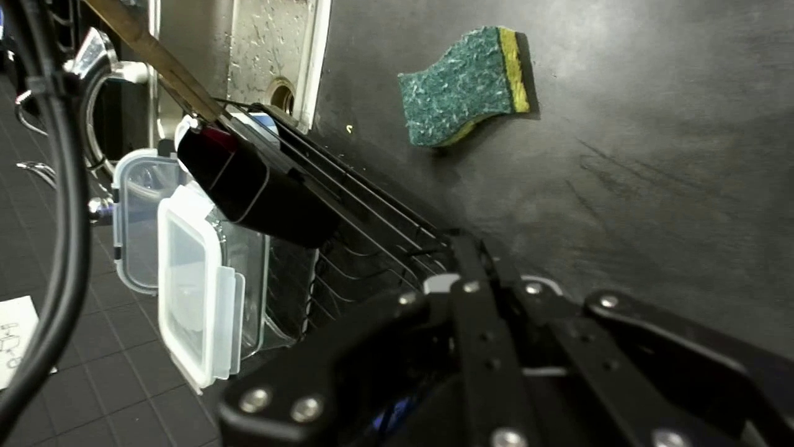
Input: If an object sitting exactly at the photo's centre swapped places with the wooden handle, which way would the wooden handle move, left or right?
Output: right
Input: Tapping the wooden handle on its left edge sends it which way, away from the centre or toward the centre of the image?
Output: toward the centre
